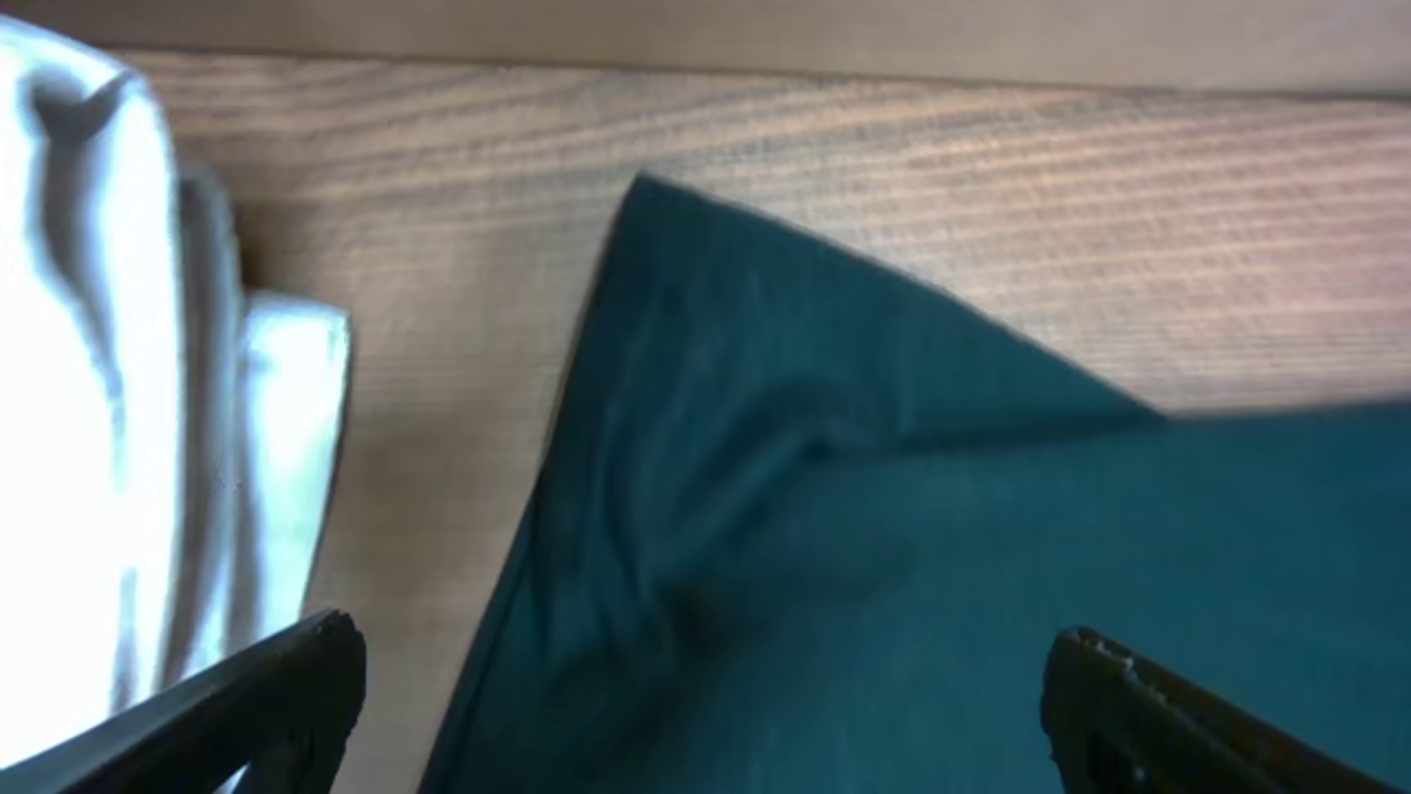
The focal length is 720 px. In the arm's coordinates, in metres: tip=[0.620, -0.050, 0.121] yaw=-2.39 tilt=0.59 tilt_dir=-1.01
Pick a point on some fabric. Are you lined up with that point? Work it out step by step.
Fabric: at (854, 495)
Where the gripper would land: (652, 561)
Offset right in the image: about 0.062 m
Offset up in the image: about 0.020 m
Image right, in the arm's axes = (cos(yaw), sin(yaw)) = (cos(-2.39), sin(-2.39)) = (-0.731, -0.683)
Image up, in the arm's axes = (-sin(yaw), cos(yaw)) = (0.683, -0.731)
Move = offset right * image right + offset up * image up = 0.062 * (-0.731, -0.683) + 0.020 * (0.683, -0.731) = (-0.032, -0.057) m
Goal = tip + move = (0.620, -0.050) + (-0.032, -0.057) = (0.588, -0.107) m
Distance to move = sqrt((-0.032)^2 + (-0.057)^2) = 0.065 m
Lined up (within 0.02 m)? 0.065 >= 0.02, so no
